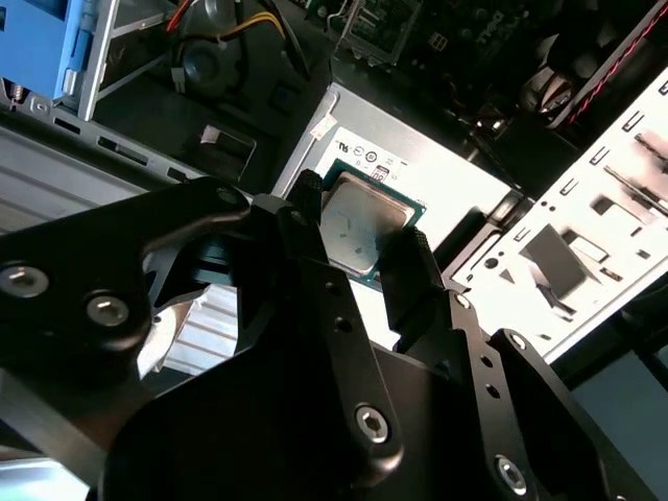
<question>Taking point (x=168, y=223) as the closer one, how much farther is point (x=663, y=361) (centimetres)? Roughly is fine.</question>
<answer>approx. 126 centimeters</answer>
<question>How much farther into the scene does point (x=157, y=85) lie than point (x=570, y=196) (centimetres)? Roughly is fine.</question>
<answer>approx. 10 centimeters</answer>
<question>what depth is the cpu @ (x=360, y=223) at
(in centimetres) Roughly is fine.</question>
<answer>approx. 15 centimeters</answer>
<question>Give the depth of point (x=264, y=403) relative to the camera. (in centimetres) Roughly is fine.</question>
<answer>approx. 7 centimeters</answer>
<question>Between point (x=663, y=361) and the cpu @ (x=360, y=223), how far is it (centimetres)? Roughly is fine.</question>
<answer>approx. 166 centimeters</answer>
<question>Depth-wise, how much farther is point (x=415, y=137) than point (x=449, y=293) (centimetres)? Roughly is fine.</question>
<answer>approx. 11 centimeters</answer>
